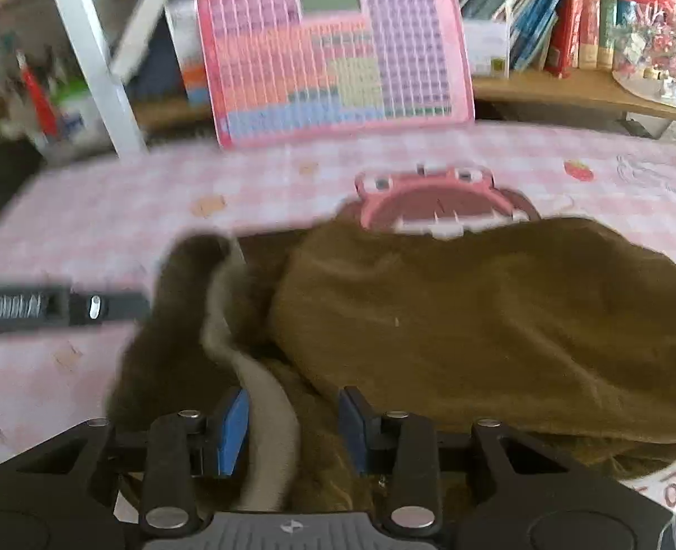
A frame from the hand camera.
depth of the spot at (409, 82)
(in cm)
In this image, the depth of the spot at (409, 82) is roughly 46 centimeters.
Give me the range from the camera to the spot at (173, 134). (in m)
From the viewpoint of this photo, the spot at (173, 134) is 0.54 meters away.
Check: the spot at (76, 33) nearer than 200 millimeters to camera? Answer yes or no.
no
